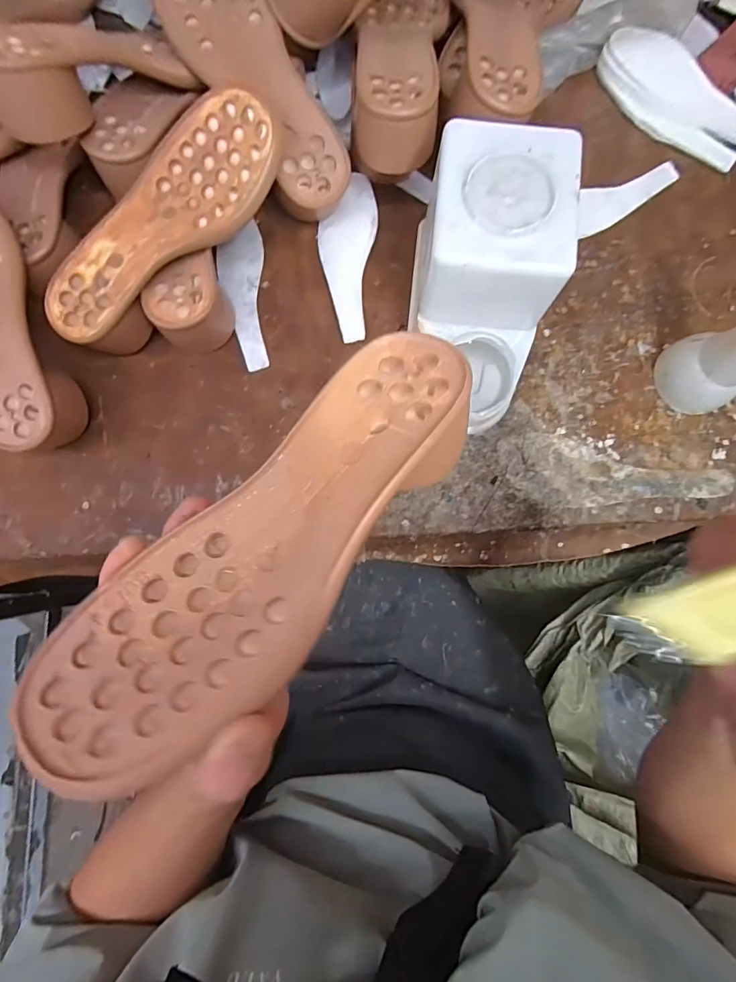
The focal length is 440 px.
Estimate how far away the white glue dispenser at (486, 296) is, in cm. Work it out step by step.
Endpoints: (511, 124), (476, 435)
Physical span ≈ 25.1 cm
Span in the image = √((511 − 476)² + (435 − 124)²) = 313 px
Distance = focal length × physical span / span in the image = 440 × 25.1 / 313 = 35.3 cm
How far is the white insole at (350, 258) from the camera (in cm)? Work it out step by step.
Endpoints: (361, 174), (343, 341)
Physical span ≈ 15.8 cm
Span in the image = √((361 − 343)² + (341 − 174)²) = 168 px
Distance = focal length × physical span / span in the image = 440 × 15.8 / 168 = 41.4 cm
